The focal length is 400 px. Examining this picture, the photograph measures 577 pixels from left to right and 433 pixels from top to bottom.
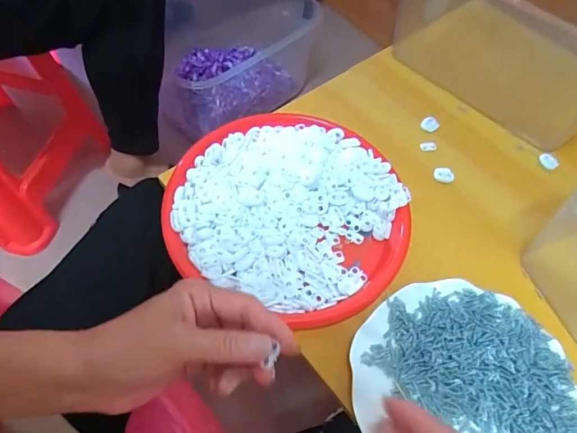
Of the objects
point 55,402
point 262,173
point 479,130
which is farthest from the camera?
point 479,130

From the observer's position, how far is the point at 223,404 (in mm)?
792

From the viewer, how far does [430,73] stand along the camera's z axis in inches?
23.59

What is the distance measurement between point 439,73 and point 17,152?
47.23 inches

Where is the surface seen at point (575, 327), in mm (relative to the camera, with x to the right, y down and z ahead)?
(268, 104, 371)

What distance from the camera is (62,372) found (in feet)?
0.74

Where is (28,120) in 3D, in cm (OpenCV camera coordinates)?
(-71.0, -26.3, 108.4)

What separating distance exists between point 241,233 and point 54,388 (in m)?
0.19

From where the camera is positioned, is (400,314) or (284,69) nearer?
(400,314)

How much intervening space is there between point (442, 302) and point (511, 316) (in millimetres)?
60

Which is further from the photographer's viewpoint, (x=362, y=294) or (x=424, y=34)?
(x=424, y=34)

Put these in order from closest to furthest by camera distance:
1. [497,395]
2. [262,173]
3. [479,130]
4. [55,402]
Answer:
[55,402] < [497,395] < [262,173] < [479,130]

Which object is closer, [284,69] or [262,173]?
[262,173]

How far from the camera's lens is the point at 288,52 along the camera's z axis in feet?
3.45

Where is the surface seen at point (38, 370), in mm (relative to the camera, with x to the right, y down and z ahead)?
(-145, 89, 230)

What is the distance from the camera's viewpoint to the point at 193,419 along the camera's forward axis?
53.4cm

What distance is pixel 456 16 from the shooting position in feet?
1.82

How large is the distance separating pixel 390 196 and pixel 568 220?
184 mm

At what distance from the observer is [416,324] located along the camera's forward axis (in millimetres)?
348

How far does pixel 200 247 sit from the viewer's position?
0.37m

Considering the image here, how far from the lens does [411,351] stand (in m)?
0.34

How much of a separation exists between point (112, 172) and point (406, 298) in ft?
2.56

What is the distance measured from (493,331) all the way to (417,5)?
0.41m
